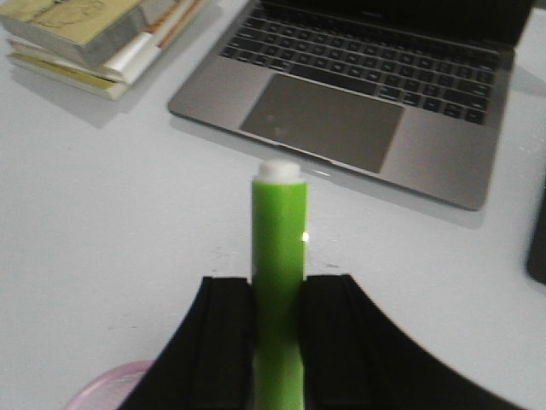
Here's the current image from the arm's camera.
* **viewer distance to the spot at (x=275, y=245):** 10.3 cm
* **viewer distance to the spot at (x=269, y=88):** 43.0 cm
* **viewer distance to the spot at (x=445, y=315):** 30.0 cm
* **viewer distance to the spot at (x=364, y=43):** 45.8 cm
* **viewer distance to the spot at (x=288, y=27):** 48.2 cm
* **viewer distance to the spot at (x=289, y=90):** 42.6 cm
